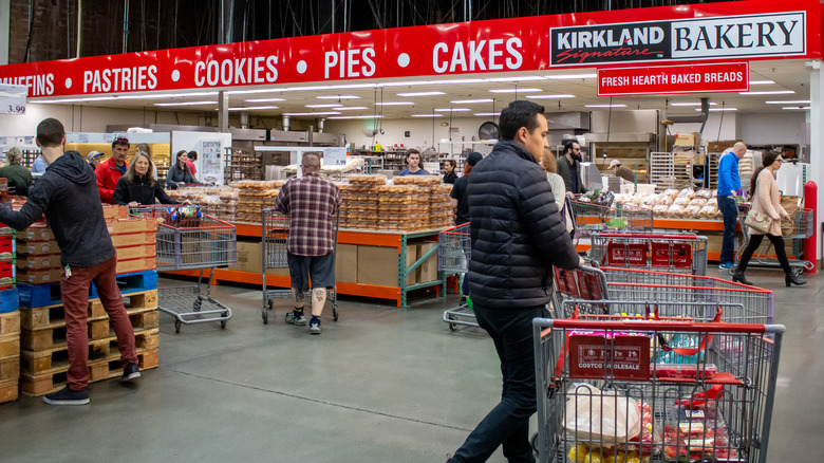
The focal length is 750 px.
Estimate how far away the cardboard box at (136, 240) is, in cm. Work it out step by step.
Endpoints: (112, 241), (156, 237)
True span ≈ 31.1 cm
Span in the image = sqrt((156 - 112)^2 + (241 - 237)^2) = 44 px
Depth = focal length * true span / span in the image = 750 * 31.1 / 44 = 530.1 cm
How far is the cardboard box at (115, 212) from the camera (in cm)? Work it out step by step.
Endpoints: (103, 213), (128, 208)
True span ≈ 18.0 cm
Span in the image = sqrt((128 - 103)^2 + (213 - 208)^2) = 25 px
Depth = focal length * true span / span in the image = 750 * 18.0 / 25 = 540.0 cm
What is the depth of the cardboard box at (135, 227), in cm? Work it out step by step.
Endpoints: (107, 227), (156, 223)
True span ≈ 34.8 cm
Span in the image = sqrt((156 - 107)^2 + (227 - 223)^2) = 49 px
Depth = focal length * true span / span in the image = 750 * 34.8 / 49 = 532.7 cm
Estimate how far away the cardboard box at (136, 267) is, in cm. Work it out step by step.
Endpoints: (116, 267), (156, 264)
True span ≈ 28.3 cm
Span in the image = sqrt((156 - 116)^2 + (267 - 264)^2) = 40 px
Depth = focal length * true span / span in the image = 750 * 28.3 / 40 = 530.6 cm
